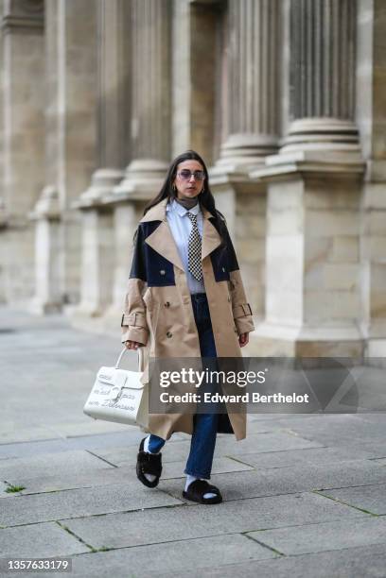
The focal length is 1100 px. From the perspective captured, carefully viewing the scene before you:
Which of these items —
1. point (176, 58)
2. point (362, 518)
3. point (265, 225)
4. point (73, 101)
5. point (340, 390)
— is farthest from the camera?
point (73, 101)

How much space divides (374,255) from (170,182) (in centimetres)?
542

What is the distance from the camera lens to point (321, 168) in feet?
35.9

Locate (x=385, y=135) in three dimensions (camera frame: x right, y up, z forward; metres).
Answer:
(1.94, 1.55, 11.12)

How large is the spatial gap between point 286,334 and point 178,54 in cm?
608

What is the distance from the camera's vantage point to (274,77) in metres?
12.7

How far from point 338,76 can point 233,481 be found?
601 cm

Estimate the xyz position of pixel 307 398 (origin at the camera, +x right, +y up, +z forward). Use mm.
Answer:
(992, -943, 9508)

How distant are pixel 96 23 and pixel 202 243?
14.8 m

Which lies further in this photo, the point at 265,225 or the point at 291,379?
the point at 265,225

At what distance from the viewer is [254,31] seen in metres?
12.5

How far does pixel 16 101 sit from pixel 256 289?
13727 mm

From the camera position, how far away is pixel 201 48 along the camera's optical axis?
50.5ft

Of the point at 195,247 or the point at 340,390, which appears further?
the point at 340,390

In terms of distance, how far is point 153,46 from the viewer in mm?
16078

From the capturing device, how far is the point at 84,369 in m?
12.1

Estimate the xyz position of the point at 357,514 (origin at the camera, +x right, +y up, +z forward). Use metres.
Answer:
(0.82, -1.13, 5.53)

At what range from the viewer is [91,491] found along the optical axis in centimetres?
614

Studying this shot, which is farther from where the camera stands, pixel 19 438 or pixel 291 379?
pixel 291 379

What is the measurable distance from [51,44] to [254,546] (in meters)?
18.7

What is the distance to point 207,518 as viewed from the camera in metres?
5.50

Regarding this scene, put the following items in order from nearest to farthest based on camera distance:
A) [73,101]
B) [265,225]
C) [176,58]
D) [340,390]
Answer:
[340,390], [265,225], [176,58], [73,101]

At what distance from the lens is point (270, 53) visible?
496 inches
